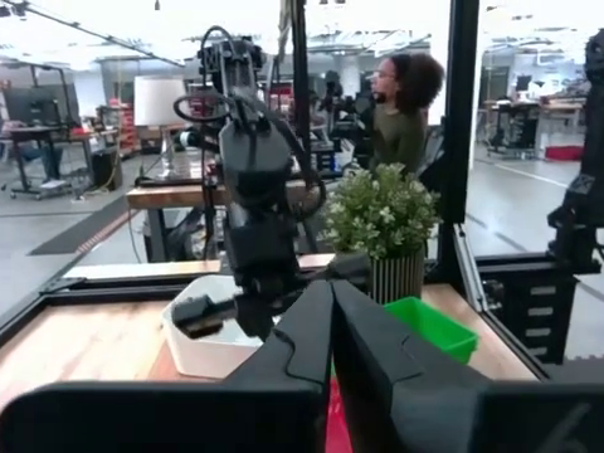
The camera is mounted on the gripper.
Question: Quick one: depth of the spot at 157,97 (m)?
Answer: The spot at 157,97 sits about 1.725m away.

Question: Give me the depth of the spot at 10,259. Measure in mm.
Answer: It's roughly 3289mm from the lens.

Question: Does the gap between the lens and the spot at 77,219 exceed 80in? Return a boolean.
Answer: true

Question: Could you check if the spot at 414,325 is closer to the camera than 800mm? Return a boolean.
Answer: true

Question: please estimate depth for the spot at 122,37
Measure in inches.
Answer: Roughly 177.4in.

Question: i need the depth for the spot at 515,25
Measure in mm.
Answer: I'd say 4687mm.

